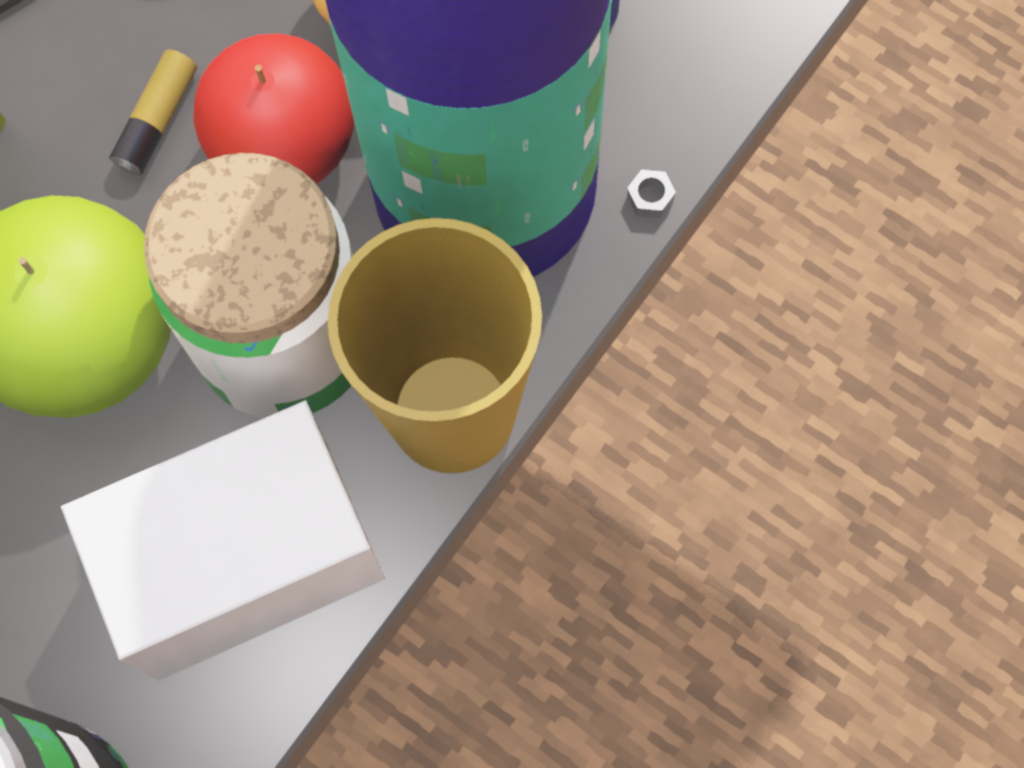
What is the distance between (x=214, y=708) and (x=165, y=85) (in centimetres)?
24.2

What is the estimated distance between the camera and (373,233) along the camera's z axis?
2.142ft

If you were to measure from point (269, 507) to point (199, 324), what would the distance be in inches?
2.66

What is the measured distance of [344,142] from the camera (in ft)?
2.07

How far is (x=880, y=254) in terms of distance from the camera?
1.49m

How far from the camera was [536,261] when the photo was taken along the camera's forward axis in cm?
63.2

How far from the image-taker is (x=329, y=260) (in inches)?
21.34

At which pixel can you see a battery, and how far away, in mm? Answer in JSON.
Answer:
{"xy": [153, 112], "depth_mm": 654}

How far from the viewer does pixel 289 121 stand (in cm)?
61.0

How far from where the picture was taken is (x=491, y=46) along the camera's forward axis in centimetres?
46.2

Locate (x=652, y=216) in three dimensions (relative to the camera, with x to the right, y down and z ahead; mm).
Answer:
(55, -65, 651)

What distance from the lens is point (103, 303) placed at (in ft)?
1.89

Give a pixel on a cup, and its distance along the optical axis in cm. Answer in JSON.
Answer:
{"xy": [438, 338], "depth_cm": 61.6}

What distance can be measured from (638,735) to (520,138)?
0.93 m

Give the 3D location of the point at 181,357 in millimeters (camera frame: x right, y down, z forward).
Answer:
(-126, -10, 640)

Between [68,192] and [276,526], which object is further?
[68,192]

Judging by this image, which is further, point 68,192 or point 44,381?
point 68,192

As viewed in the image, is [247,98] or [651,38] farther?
[651,38]

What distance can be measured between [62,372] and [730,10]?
302 mm
